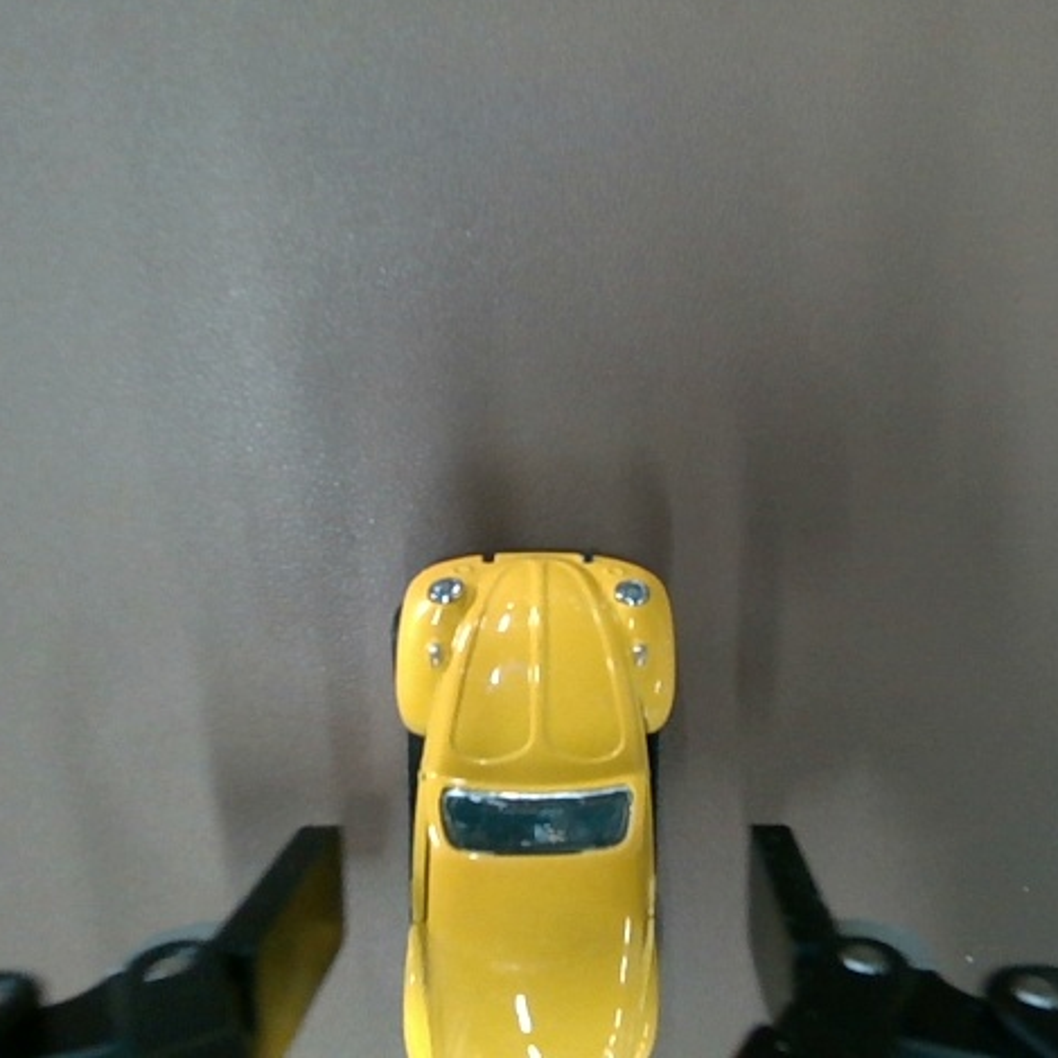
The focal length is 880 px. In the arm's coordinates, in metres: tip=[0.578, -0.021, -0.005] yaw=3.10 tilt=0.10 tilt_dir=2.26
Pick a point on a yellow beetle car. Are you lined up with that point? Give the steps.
Yellow beetle car: at (531, 813)
Going straight down, the gripper lands at: (545, 856)
Gap right in the picture ~ -0.002 m
Gap up in the picture ~ 0.024 m
Picture right, in the arm's axes = (cos(yaw), sin(yaw)) = (cos(3.10), sin(3.10)) = (-0.999, 0.042)
Picture up, in the arm's axes = (-sin(yaw), cos(yaw)) = (-0.042, -0.999)
Move = gap right * picture right + gap up * picture up = -0.002 * (-0.999, 0.042) + 0.024 * (-0.042, -0.999) = (0.001, -0.024) m
Target = tip + move = (0.578, -0.021) + (0.001, -0.024) = (0.579, -0.045) m
Distance to move = sqrt(0.001**2 + (-0.024)**2) = 0.024 m
Lined up (within 0.02 m)? 0.024 >= 0.02, so no
